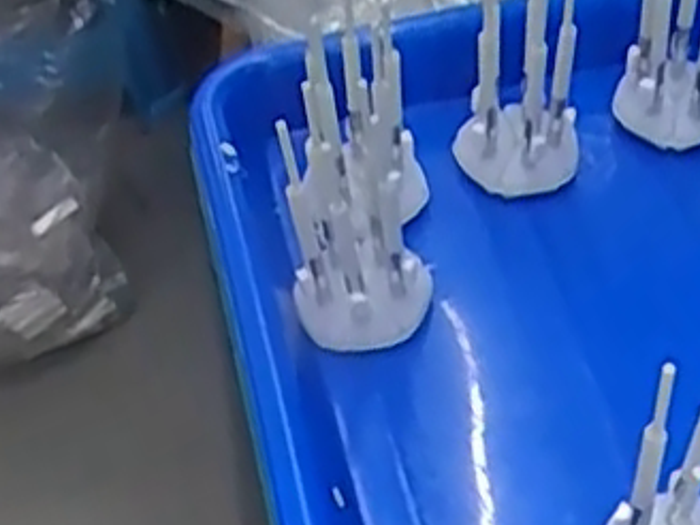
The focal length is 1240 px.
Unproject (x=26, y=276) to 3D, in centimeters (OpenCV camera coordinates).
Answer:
(-34.1, 1.5, 132.3)

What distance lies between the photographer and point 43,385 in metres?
1.413

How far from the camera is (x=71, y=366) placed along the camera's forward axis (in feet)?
4.653

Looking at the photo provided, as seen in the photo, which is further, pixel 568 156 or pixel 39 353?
pixel 39 353

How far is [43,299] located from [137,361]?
0.436ft

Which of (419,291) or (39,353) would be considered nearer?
(419,291)

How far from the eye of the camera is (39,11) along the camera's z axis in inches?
48.25

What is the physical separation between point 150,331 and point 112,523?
30.7 cm

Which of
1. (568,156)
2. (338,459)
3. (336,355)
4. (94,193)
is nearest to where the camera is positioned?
(338,459)

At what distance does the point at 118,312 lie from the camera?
4.705ft

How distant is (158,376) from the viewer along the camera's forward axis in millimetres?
1374

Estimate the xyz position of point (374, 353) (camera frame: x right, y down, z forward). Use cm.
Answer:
(0.7, 2.6, 35.1)

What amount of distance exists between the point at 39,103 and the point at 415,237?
95.2 cm

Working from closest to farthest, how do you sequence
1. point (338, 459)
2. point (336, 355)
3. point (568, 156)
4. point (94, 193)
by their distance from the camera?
point (338, 459) < point (336, 355) < point (568, 156) < point (94, 193)

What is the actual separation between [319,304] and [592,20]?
0.142m

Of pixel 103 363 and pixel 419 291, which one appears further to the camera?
pixel 103 363

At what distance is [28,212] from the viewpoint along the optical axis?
1327 millimetres

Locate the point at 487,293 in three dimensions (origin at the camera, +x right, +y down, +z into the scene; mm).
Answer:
(41, 9, 369)

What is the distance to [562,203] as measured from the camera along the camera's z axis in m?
0.389

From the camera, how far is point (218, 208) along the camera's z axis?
37.4 cm

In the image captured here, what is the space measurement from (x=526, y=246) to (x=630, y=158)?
0.051 metres

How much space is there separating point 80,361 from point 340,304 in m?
1.120

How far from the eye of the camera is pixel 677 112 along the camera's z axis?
396 millimetres
